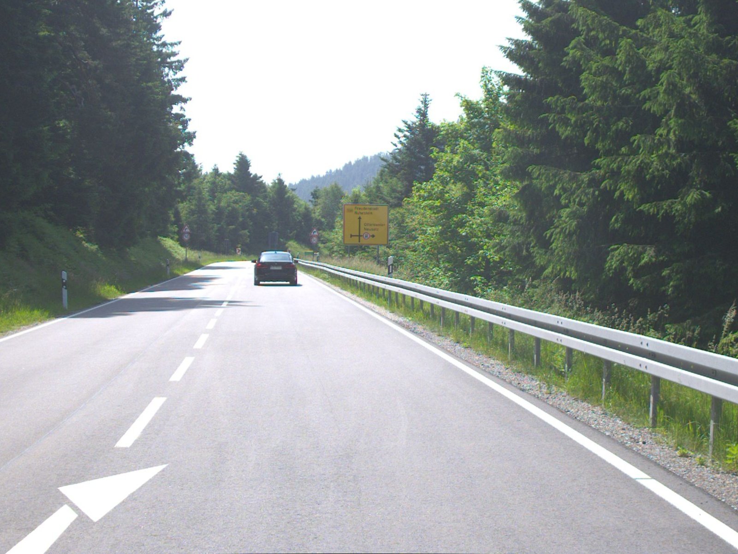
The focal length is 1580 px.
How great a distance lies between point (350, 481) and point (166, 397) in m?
6.14

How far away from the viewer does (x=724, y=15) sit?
37.2m

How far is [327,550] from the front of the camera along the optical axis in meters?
8.12

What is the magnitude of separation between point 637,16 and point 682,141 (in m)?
10.3

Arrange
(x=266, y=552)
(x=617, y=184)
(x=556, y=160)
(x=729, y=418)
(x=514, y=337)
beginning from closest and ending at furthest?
(x=266, y=552) → (x=729, y=418) → (x=514, y=337) → (x=617, y=184) → (x=556, y=160)

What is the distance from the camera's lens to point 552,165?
4433 centimetres

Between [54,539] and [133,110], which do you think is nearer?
[54,539]

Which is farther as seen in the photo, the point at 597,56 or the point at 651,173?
the point at 597,56

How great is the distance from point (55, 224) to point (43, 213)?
2.41ft

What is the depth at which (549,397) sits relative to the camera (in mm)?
16723

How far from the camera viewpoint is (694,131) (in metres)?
35.7

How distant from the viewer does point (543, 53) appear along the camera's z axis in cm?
4512

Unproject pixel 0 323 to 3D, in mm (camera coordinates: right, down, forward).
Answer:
(-7428, 934, 31780)

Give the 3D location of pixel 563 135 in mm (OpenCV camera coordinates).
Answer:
(5495, -3967, 44638)

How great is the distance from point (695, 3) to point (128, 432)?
30002mm

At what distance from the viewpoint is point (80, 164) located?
7432 centimetres

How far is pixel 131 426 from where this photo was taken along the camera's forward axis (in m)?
13.8

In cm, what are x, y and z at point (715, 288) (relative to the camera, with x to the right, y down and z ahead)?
(766, 25, 3502)

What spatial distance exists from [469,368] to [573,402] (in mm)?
4305

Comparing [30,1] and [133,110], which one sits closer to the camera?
[30,1]

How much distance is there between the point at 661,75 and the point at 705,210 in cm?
550

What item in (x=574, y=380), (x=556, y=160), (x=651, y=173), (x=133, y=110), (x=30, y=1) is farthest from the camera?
(x=133, y=110)

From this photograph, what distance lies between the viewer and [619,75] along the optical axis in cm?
3989
